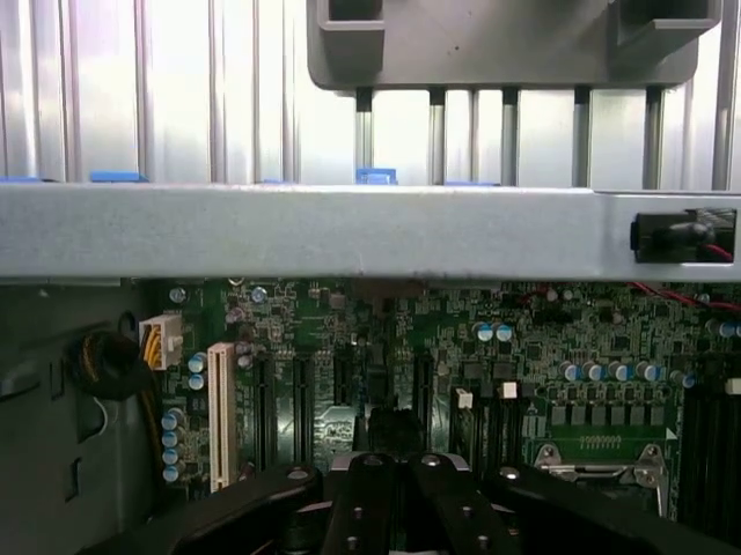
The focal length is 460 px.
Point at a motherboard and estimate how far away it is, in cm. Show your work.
Position in the image: (593, 359)
Edge pixels: (163, 391), (682, 401)
Apparent span = sqrt((682 - 163)^2 + (401 - 391)^2) = 519 px
True span ≈ 27.2 cm
Depth = focal length * true span / apparent span = 460 * 27.2 / 519 = 24.1 cm
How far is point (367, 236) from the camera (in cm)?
8.1
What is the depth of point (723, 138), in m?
0.25
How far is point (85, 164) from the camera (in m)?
0.24
